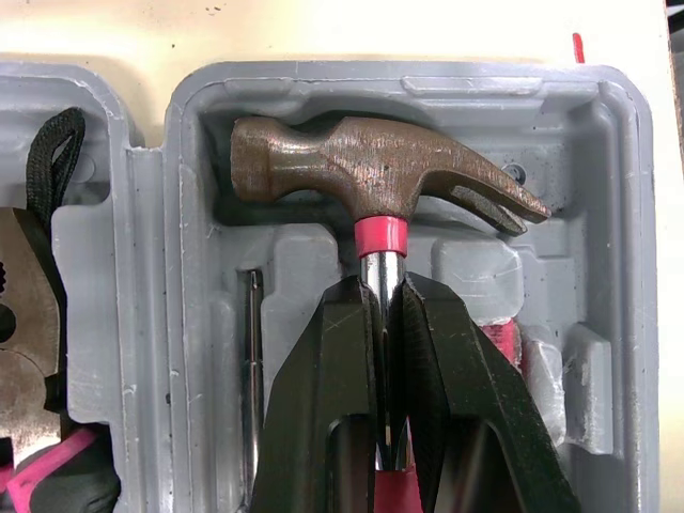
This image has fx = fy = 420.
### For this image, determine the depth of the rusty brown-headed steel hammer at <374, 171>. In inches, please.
The camera is 3.8 inches from the rusty brown-headed steel hammer at <374, 171>.

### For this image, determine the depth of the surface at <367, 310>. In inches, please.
The camera is 3.2 inches from the surface at <367, 310>.

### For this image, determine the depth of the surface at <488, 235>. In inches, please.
The camera is 4.3 inches from the surface at <488, 235>.

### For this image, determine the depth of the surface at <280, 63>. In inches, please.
The camera is 3.9 inches from the surface at <280, 63>.

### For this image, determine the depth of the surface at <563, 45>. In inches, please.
The camera is 4.9 inches from the surface at <563, 45>.

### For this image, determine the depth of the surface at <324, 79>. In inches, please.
The camera is 3.9 inches from the surface at <324, 79>.

